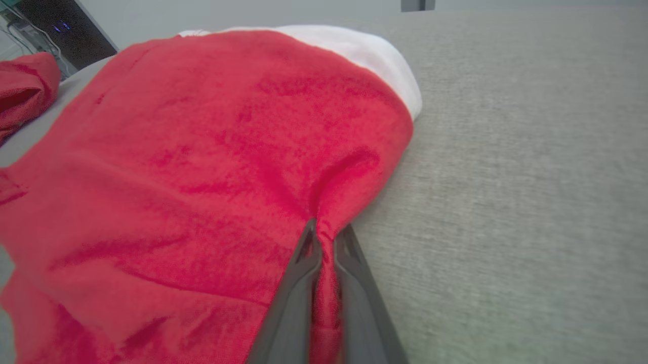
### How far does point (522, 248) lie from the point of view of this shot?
83 mm

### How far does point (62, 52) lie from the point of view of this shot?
1522 mm

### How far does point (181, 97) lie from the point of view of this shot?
116 mm

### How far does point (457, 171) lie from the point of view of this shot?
105 mm

